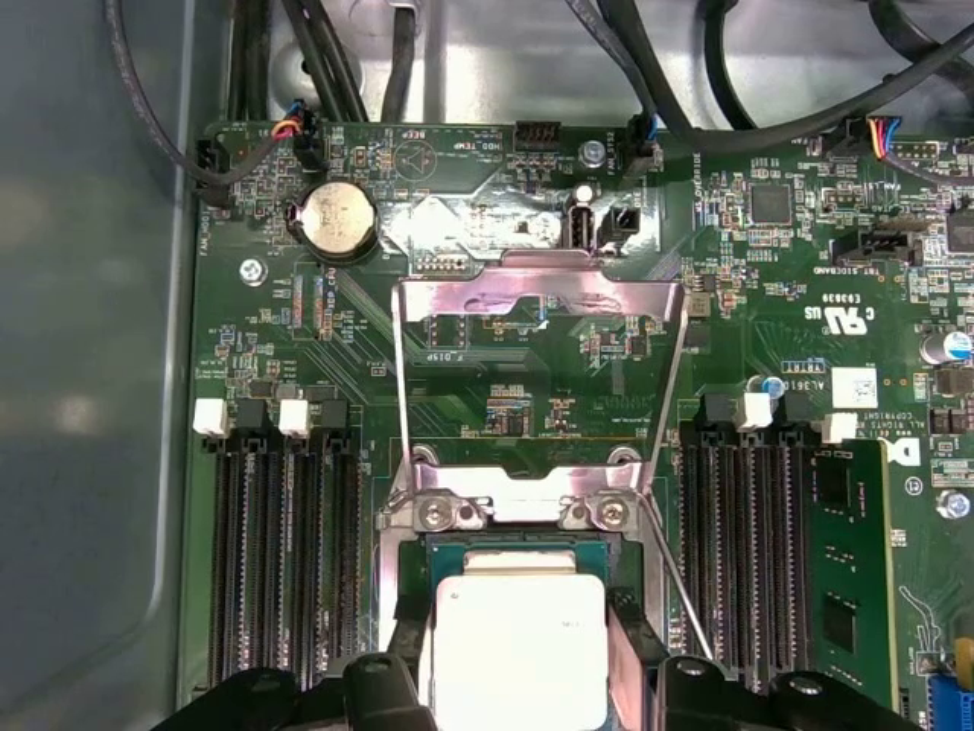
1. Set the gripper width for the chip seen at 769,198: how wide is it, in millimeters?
about 12 mm
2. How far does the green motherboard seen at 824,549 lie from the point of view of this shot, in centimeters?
about 15.3 cm
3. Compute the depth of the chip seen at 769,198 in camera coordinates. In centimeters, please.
about 17.3 cm
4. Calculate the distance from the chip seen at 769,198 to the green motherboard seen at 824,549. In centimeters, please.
about 9.7 cm
